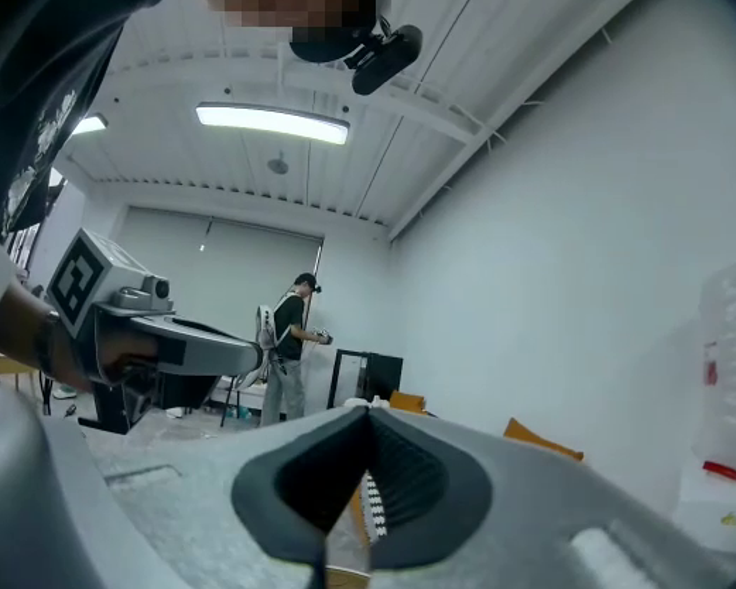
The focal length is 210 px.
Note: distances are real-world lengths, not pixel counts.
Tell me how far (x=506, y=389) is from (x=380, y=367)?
1418 millimetres

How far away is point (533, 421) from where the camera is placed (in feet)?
2.659

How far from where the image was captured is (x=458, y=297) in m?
1.681

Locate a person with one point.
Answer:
[287,336]

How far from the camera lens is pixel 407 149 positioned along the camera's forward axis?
1.894 m

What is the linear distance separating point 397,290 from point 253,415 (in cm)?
263.5

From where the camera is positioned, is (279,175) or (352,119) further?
(279,175)

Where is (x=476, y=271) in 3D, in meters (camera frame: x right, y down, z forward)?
(0.828, -0.176, 1.525)

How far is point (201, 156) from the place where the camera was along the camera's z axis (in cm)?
202.2

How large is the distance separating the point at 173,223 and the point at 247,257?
1.522 meters

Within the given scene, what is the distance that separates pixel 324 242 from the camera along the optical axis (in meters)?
3.161

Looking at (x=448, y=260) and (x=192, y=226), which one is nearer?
(x=448, y=260)

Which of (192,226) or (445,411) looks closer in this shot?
(445,411)

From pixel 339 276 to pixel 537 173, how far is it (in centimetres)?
263.2

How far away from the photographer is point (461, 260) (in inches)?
68.40

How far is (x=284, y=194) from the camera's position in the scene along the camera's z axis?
2.834 metres

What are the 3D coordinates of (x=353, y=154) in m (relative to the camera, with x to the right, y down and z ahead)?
(-0.144, -1.502, 2.061)

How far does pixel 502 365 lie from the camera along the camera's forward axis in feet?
3.659
